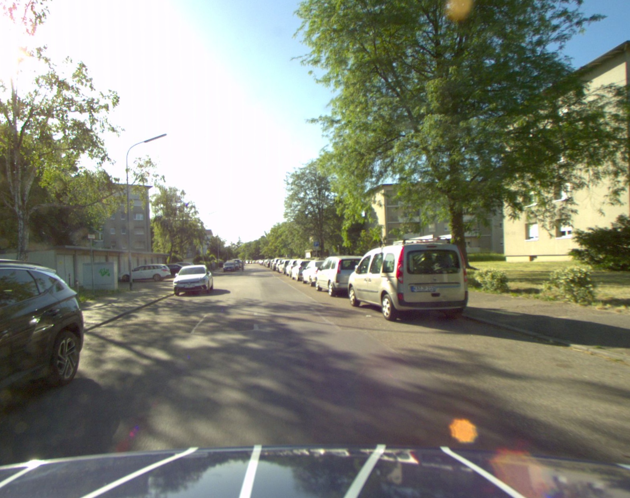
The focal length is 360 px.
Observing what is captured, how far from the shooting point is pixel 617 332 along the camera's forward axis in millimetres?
7348

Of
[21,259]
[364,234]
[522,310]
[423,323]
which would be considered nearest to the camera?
[423,323]

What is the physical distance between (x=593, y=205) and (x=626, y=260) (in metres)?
10.8

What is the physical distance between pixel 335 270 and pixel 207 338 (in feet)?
24.5

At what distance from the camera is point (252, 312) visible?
11.0 m

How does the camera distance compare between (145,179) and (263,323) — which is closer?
(263,323)

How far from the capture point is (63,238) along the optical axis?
40418mm

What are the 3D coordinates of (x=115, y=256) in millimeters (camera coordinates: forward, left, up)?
(30151, 18006, -622)

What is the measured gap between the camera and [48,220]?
105ft

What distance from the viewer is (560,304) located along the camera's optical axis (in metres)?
10.4

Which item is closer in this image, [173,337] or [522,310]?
[173,337]

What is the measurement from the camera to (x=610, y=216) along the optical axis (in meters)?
26.4

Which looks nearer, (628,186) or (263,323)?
(263,323)

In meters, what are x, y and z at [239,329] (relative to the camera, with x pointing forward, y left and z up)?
(8.45, 1.88, -1.92)

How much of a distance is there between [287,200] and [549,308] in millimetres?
53590

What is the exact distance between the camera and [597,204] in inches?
1070

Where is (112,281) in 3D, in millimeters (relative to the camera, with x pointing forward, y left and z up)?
(18254, 11134, -1754)

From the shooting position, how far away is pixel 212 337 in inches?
301

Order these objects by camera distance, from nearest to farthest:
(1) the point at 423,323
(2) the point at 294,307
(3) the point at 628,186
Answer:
(1) the point at 423,323, (2) the point at 294,307, (3) the point at 628,186

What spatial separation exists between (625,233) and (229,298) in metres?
18.4

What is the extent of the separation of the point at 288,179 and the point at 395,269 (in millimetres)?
54091

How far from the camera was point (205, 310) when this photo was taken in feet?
38.6

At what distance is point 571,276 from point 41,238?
126 feet
